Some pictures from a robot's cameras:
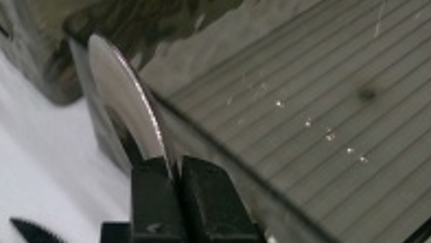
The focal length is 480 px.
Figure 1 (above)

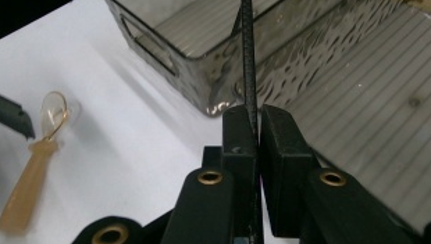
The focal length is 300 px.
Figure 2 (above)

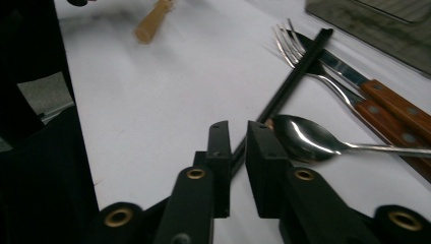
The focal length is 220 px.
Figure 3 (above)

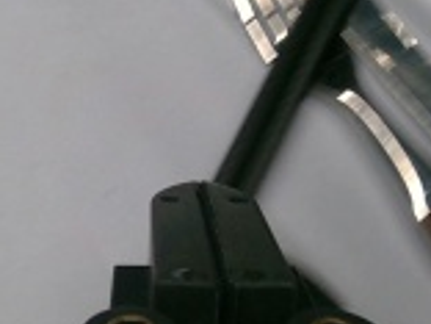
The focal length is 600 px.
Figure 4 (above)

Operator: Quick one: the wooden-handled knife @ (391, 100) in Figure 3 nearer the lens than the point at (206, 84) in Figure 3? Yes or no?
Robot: Yes
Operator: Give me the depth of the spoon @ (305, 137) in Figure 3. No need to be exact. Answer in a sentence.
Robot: The depth is 149 mm.
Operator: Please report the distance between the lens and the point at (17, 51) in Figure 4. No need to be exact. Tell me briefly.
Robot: About 177 mm from the camera.
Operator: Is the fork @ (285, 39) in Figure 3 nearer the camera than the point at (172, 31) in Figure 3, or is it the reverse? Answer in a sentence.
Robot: The fork @ (285, 39) in Figure 3 is closest.
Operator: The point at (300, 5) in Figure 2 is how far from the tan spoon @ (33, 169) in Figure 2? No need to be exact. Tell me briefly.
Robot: ~262 mm
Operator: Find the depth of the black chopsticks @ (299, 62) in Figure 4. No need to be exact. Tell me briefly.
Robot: Roughly 171 mm from the viewpoint.
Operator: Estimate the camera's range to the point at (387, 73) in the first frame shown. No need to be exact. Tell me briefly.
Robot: Estimated at 287 mm.
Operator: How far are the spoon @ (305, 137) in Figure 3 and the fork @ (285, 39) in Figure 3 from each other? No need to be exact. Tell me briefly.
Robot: Around 122 mm.
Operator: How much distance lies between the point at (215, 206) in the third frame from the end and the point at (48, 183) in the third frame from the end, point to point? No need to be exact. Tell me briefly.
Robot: 246 mm
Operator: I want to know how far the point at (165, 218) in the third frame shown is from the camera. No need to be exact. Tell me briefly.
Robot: Close to 54 mm.
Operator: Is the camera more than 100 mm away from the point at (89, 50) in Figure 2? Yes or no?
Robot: Yes
